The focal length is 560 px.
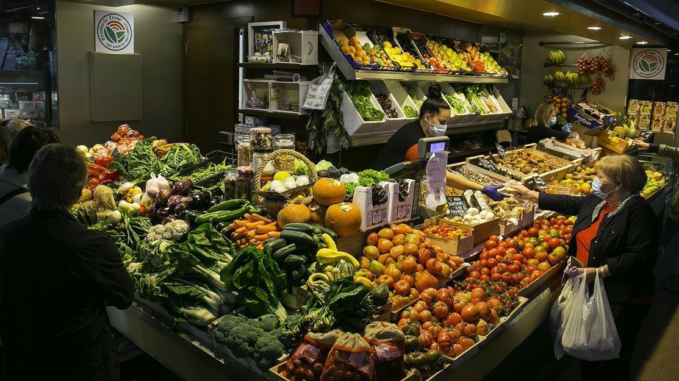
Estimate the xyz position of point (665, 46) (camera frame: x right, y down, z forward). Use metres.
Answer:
(5.89, -2.60, 10.07)

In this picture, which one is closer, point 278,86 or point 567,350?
point 567,350

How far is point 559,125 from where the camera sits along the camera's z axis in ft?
26.4

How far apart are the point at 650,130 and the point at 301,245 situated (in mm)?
9732

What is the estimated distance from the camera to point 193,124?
8.27 m

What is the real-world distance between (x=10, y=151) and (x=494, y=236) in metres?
3.07

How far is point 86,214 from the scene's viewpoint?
424cm

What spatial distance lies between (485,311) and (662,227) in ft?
20.0

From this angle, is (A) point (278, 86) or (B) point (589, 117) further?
(B) point (589, 117)

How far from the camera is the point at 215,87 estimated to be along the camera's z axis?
7.74 meters

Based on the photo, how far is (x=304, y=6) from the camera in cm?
589

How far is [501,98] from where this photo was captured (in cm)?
967

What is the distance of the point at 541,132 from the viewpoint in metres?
7.88

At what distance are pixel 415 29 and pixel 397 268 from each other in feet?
18.4

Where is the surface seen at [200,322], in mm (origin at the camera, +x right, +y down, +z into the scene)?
(-699, 663, 2812)

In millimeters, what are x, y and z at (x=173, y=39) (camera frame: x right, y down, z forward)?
(-2411, -2189, 8176)

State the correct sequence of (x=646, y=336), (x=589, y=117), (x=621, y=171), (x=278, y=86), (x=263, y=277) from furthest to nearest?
(x=589, y=117)
(x=278, y=86)
(x=646, y=336)
(x=621, y=171)
(x=263, y=277)

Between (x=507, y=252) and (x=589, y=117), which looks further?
(x=589, y=117)

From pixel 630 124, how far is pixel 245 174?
7.28 m

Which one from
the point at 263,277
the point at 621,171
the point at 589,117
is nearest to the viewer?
the point at 263,277

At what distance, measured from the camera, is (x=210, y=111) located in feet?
26.0

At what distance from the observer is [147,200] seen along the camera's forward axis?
425 centimetres

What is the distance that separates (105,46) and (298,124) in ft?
9.72
